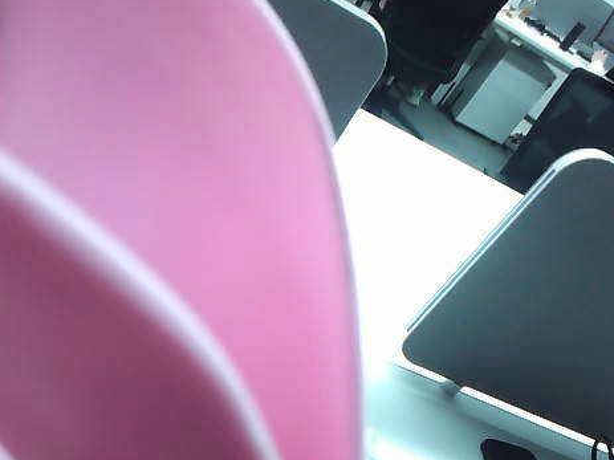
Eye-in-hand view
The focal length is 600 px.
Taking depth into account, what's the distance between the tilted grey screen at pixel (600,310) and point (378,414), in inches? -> Somewhere around 10.5 in.
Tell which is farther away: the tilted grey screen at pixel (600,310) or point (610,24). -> Point (610,24) is more distant.
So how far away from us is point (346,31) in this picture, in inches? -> Roughly 19.5 in.
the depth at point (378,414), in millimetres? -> I'd say 667 mm.
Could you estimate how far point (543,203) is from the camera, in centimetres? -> Estimated at 58.3 cm.
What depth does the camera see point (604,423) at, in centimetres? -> It's 76.9 cm away.
